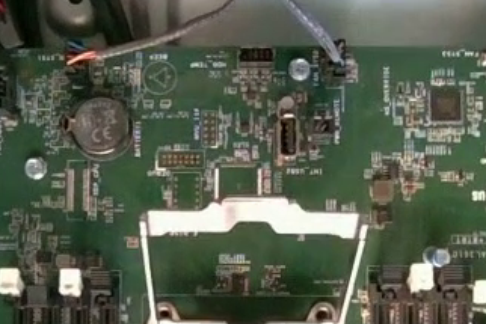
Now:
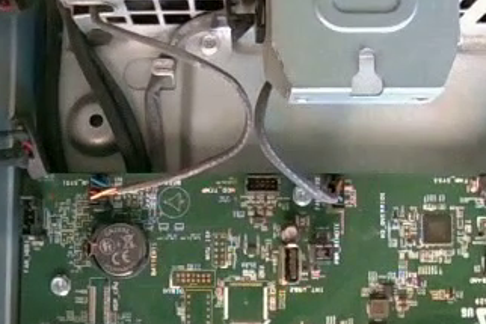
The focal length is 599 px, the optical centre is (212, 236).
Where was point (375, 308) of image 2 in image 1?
[379, 190]
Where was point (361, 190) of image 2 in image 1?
[363, 64]
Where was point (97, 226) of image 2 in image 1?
[75, 103]
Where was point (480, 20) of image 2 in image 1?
out of view
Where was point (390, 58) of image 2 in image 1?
out of view
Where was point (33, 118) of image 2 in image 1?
out of view
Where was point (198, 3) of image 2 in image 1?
out of view
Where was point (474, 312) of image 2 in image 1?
out of view
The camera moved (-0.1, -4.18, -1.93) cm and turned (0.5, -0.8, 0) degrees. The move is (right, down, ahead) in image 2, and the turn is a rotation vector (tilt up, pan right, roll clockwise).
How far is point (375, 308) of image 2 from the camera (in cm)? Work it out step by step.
Match in image 1: (379, 190)
Lens distortion: small
Without the rotation = (379, 190) rotated by (-0.5, 0.8, 0) degrees = (388, 195)
Shift in y = 195 − 308 = -113 px
Pixels from centre = 195 − 236 = -41 px
Depth = (focal length × move down − pixels from centre × move ahead) ÷ shift = (599 × (-4.18) − (-41) × (-1.93)) ÷ (-113) = (-2503.82 − 79.13) ÷ (-113) = -2582.95 ÷ (-113) = 22.9 cm
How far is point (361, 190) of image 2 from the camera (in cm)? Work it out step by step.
Match in image 1: (363, 64)
Lens distortion: small
Without the rotation = (363, 64) rotated by (-0.5, 0.8, 0) degrees = (372, 69)
Shift in y = 69 − 190 = -121 px
Pixels from centre = 69 − 236 = -167 px
Depth = (focal length × move down − pixels from centre × move ahead) ÷ shift = (599 × (-4.18) − (-167) × (-1.93)) ÷ (-121) = (-2503.82 − 322.31) ÷ (-121) = -2826.13 ÷ (-121) = 23.4 cm
